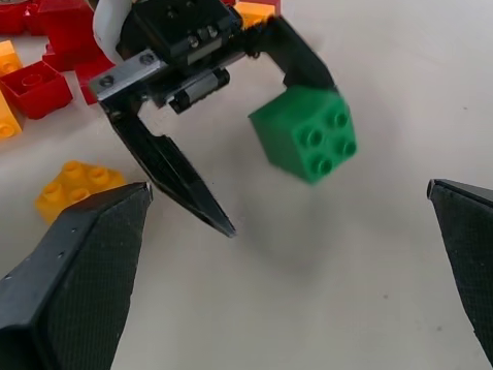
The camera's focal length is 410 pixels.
Operator: Give me the width of the green block, please. Give it in centimetres.
Robot: Approximately 4.6 cm
Operator: distance from camera to the green block, in centimetres?
Robot: Approximately 17.8 cm
